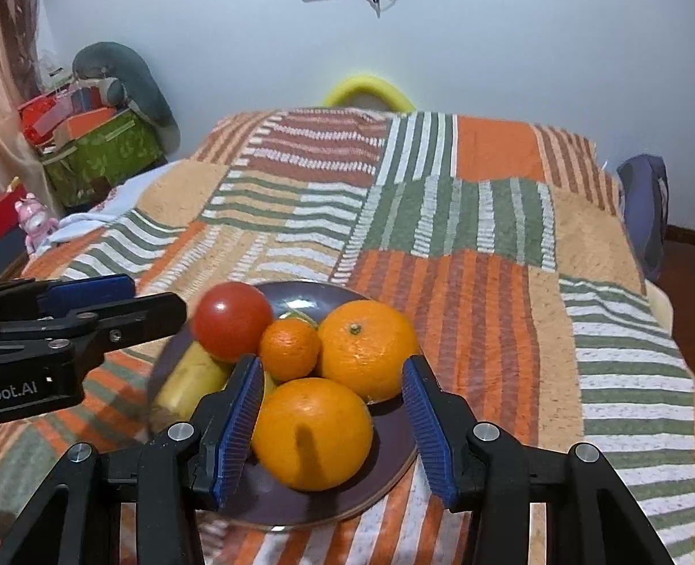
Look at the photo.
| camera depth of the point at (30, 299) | 12.3 cm |
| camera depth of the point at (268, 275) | 32.5 cm |
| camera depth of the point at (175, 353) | 23.7 cm |
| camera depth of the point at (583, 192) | 35.1 cm |
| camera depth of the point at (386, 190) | 41.2 cm |
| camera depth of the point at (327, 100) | 116.3 cm |
